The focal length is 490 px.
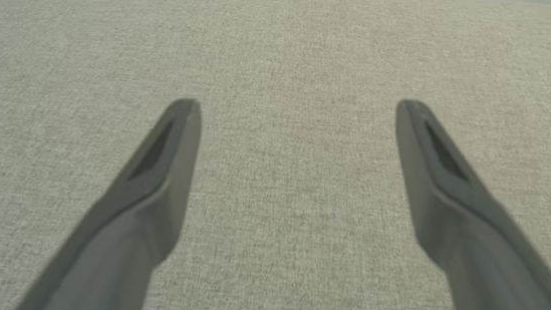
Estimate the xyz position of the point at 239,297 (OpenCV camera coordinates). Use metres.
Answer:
(-0.013, 0.055, 0.201)

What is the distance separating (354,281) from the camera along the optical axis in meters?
0.207

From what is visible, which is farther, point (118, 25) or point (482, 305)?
point (118, 25)

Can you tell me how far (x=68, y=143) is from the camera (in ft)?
0.835

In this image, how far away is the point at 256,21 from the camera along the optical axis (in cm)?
35.8

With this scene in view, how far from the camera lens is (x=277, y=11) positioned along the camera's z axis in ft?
1.219

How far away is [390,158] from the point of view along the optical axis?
0.838 feet

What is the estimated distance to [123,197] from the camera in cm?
8.1

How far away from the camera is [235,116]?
0.898 feet

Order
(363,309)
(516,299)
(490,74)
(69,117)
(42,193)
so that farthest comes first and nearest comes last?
(490,74) → (69,117) → (42,193) → (363,309) → (516,299)

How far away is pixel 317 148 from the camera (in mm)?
258

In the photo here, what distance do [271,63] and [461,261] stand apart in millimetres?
249

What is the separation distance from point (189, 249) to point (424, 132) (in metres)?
0.144

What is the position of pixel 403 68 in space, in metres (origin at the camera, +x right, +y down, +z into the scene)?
(0.086, -0.058, 0.316)

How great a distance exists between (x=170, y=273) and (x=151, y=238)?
0.428 feet

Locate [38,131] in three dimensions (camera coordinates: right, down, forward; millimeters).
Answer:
(-125, -13, 261)

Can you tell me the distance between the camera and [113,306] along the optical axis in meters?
0.072

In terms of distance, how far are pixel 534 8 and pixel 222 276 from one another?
0.389 m

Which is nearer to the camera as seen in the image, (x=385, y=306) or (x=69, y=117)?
(x=385, y=306)

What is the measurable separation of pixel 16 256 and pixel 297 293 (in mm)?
117

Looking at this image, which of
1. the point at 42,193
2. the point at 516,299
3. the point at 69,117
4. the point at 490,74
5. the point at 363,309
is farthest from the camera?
the point at 490,74

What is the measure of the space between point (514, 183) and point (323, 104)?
0.108 m

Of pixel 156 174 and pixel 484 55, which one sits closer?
pixel 156 174
